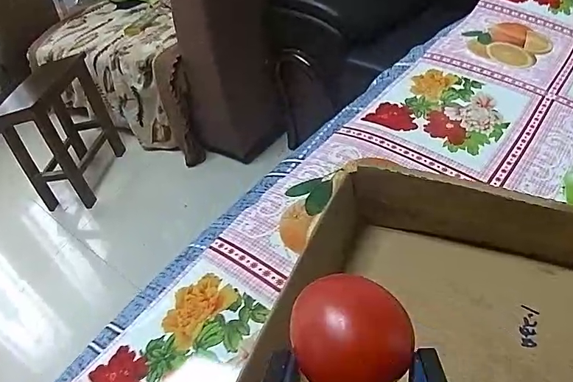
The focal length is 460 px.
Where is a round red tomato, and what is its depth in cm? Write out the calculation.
Location: (352, 338)
Edge pixels: (304, 373), (394, 297)
Apparent span = sqrt((394 - 304)**2 + (373 - 297)**2) = 118 px
Real span ~ 3.0 cm
Depth = focal length * real span / apparent span = 460 * 3.0 / 118 = 11.7 cm
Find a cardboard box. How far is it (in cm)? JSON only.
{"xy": [475, 258], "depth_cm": 22.9}
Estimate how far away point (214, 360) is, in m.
0.20
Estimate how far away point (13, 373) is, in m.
1.07
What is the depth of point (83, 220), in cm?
146.8
